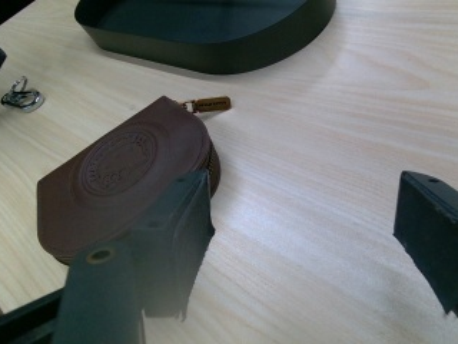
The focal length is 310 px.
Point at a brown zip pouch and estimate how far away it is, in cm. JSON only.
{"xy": [98, 191], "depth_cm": 17.1}
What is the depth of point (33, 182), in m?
0.24
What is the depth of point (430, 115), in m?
0.18
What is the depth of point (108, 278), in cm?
5.9
